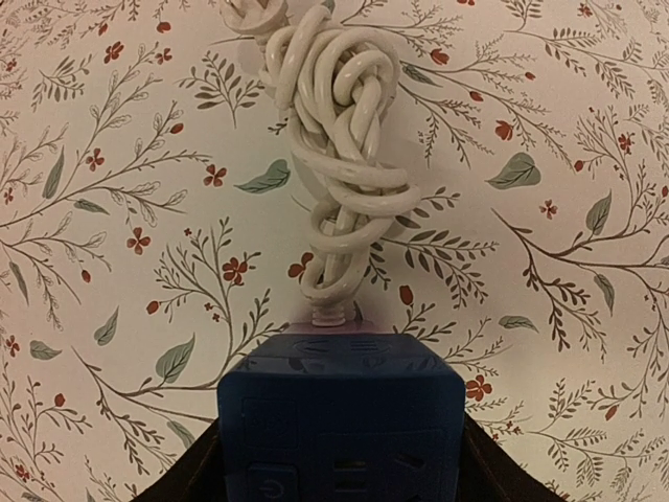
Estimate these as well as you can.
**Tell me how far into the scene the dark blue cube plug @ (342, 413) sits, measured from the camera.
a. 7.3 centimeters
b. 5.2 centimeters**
a.

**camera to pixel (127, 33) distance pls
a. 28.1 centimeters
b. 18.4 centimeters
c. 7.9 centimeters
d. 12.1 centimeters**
b.

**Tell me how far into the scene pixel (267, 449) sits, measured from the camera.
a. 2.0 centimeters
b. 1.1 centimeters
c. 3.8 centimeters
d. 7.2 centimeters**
d.

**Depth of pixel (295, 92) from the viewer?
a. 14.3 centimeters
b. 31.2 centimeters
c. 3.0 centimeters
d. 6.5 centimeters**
a.

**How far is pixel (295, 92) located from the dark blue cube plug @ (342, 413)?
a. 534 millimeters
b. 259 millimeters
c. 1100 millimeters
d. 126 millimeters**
d.

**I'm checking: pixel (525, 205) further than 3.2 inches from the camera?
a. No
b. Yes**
b.

